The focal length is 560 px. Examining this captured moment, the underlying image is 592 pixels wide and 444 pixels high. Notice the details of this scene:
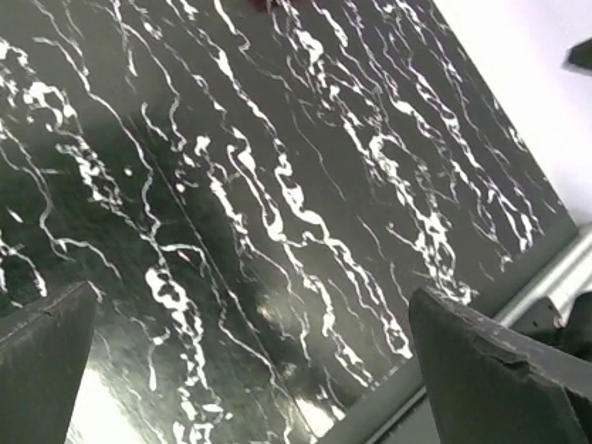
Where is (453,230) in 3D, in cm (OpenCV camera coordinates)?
(18.5, 1.0, 66.6)

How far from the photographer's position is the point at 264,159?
56.2 centimetres

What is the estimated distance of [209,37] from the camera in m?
0.58

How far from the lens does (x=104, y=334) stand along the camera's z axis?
42.7 centimetres

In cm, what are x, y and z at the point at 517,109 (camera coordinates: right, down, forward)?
(31.6, -16.1, 81.5)

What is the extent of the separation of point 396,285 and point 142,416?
29.6 centimetres

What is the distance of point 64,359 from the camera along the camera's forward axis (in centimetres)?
12.4

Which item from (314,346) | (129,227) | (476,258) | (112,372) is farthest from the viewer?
(476,258)

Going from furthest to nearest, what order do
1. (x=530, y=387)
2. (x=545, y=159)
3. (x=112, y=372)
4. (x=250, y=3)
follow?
(x=545, y=159), (x=250, y=3), (x=112, y=372), (x=530, y=387)

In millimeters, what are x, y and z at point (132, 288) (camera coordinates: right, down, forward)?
(-136, 55, 450)

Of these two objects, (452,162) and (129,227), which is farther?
(452,162)

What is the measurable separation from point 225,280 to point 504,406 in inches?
16.18

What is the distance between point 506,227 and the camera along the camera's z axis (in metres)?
0.72

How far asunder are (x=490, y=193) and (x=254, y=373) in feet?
1.34

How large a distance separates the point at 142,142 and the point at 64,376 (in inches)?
15.73

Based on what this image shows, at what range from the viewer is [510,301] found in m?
0.68

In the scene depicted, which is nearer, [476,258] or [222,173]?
[222,173]

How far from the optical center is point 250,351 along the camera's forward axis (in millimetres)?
485

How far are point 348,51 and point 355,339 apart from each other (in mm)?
349

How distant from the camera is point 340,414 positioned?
0.51 m

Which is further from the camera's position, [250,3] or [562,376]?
[250,3]

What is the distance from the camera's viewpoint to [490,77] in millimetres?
811

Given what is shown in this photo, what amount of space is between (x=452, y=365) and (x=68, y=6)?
513 millimetres
